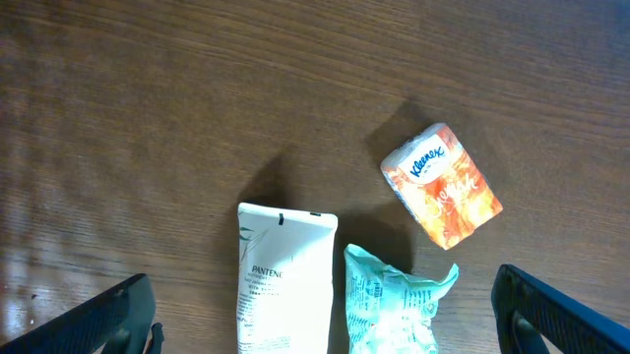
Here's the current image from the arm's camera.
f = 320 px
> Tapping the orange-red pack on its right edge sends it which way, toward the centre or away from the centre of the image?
Toward the centre
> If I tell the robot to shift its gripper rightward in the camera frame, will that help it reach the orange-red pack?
Yes
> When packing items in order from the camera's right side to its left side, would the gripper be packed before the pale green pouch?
No
